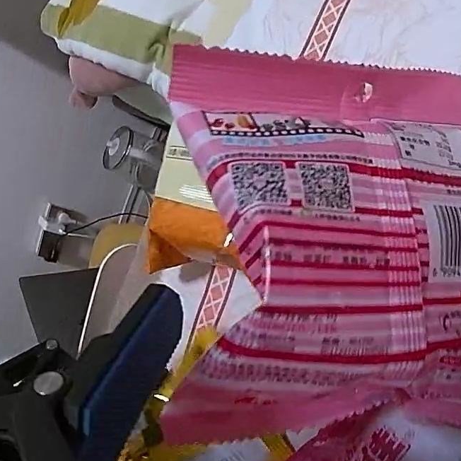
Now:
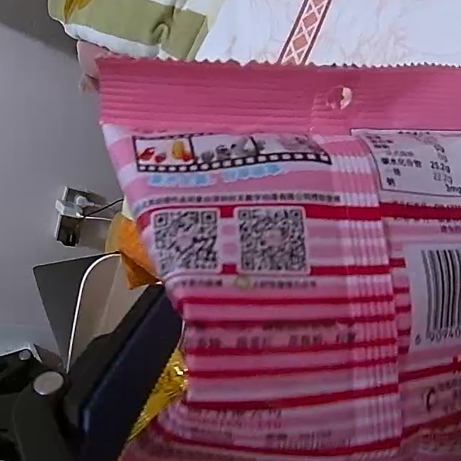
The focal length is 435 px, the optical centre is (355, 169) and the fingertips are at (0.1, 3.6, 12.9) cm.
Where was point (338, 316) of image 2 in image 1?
[377, 245]
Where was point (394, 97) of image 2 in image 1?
[403, 95]
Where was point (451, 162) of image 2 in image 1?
[451, 145]
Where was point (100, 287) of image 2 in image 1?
[114, 278]
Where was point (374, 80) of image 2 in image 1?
[389, 80]
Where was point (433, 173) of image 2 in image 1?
[438, 151]
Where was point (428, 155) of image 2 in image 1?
[434, 138]
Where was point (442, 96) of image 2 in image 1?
[441, 96]
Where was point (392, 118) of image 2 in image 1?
[402, 112]
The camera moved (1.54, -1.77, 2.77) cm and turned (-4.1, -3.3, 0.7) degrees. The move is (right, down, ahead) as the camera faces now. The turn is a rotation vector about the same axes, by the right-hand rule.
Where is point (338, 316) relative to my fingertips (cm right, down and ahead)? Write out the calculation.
In image 1: (377, 245)
Lens distortion: small
With the camera's turn undone = (377, 245) rotated by (4.1, 3.3, -0.7) degrees = (403, 213)
Parallax in y = 213 - 316 = -103 px
Pixels from centre = 213 - 169 = 44 px
Depth = (focal length * move down - pixels from centre * move ahead) / parallax = (435 * (-1.77) - 44 * 2.77) / (-103) = (-769.95 - 121.88) / (-103) = -891.83 / (-103) = 8.7 cm
Right of the camera = (x - centre x) * depth / focal length = (338 - 355) * 8.7 / 435 = -0.3 cm
Down from the camera = (y - centre y) * depth / focal length = (316 - 169) * 8.7 / 435 = 2.9 cm
Offset = (right, down, depth) - fingertips = (-0.3, 2.9, 8.7) - (0.1, 3.6, 12.9) = (-0.4, -0.7, -4.2) cm
Between the fingers? maybe
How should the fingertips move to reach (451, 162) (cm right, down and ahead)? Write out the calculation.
In image 1: (451, 145)
Lens distortion: small
With the camera's turn undone = (451, 145) rotated by (4.1, 3.3, -0.7) degrees = (478, 112)
Parallax in y = 112 - 162 = -50 px
Pixels from centre = 112 - 169 = -57 px
Depth = (focal length * move down - pixels from centre * move ahead) / parallax = (435 * (-1.77) - (-57) * 2.77) / (-50) = (-769.95 - (-157.89)) / (-50) = -612.06 / (-50) = 12.2 cm
Right of the camera = (x - centre x) * depth / focal length = (451 - 355) * 12.2 / 435 = 2.7 cm
Down from the camera = (y - centre y) * depth / focal length = (162 - 169) * 12.2 / 435 = -0.2 cm
Offset = (right, down, depth) - fingertips = (2.7, -0.2, 12.2) - (0.1, 3.6, 12.9) = (2.6, -3.8, -0.7) cm
Between the fingers? no
